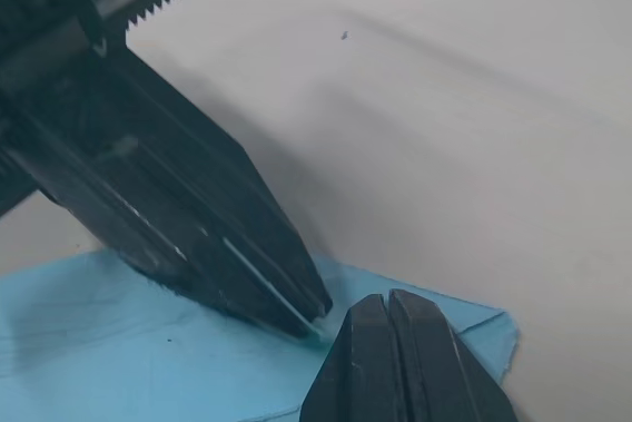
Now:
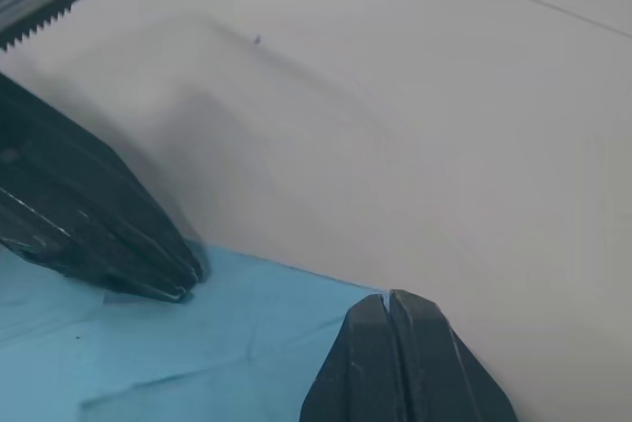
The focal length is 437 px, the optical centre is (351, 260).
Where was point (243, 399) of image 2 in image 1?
hidden
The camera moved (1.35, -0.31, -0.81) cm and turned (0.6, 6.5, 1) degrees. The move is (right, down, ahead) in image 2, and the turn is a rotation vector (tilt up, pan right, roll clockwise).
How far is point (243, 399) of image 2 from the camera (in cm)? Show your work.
Same point in image 1: hidden, so can't triangulate
Depth by eye: about 9.2 cm
